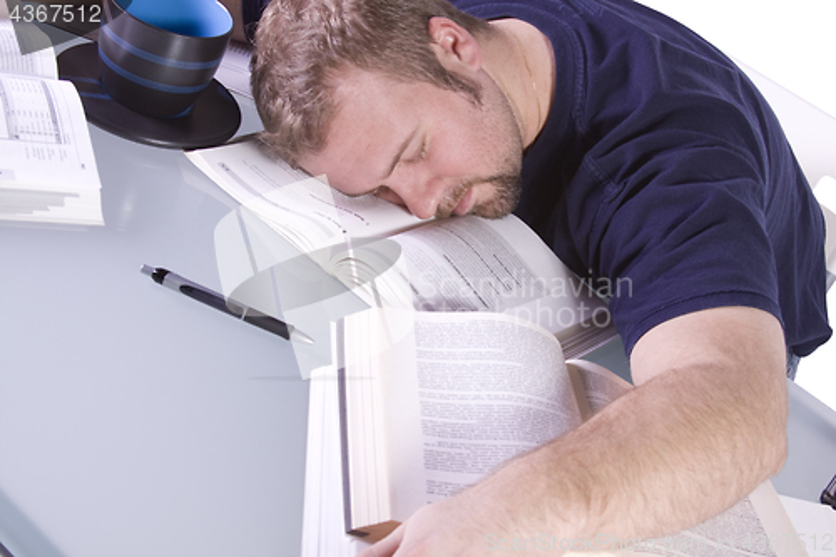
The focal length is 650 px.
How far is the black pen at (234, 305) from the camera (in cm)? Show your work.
Edge pixels: (141, 266), (311, 344)
Actual size across the view ≈ 18.6 cm
Apparent size = √((311 − 141)² + (344 − 266)²) = 187 px
Depth = focal length × actual size ÷ apparent size = 650 × 18.6 ÷ 187 = 64.7 cm
